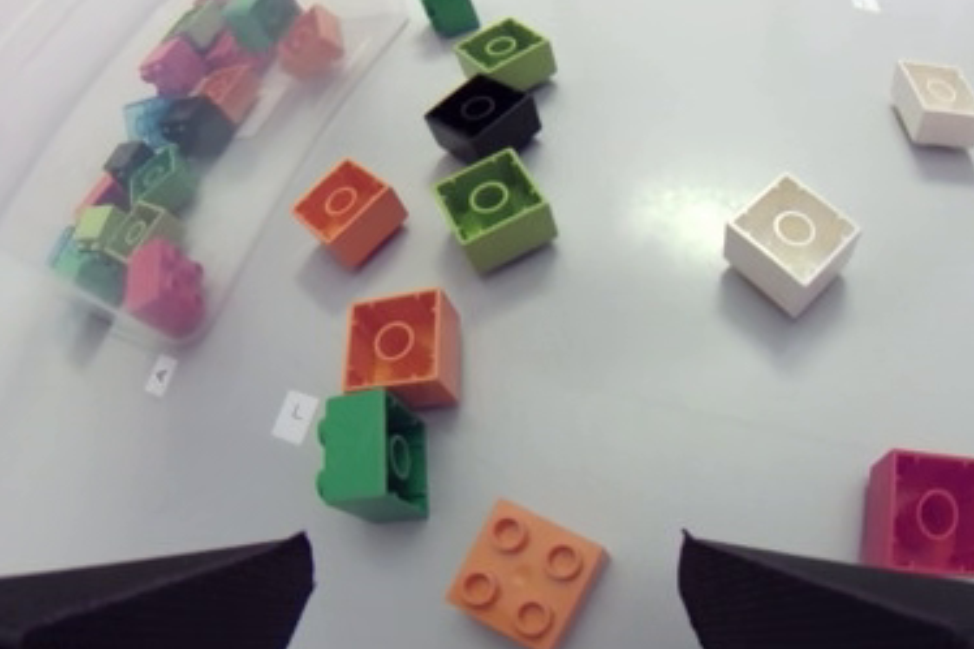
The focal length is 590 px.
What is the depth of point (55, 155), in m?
0.139
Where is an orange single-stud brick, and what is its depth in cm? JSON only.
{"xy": [407, 345], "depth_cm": 18.7}
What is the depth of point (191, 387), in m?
0.226
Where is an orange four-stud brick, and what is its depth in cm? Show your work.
Position in the image: (524, 579)
Edges: (472, 547), (582, 608)
Size in the image = √((582 − 472)² + (608 − 547)²) = 126 px
Physical size ≈ 3.2 cm
Depth = focal length × physical size / size in the image = 590 × 3.2 / 126 = 15.0 cm
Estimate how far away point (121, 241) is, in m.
0.178
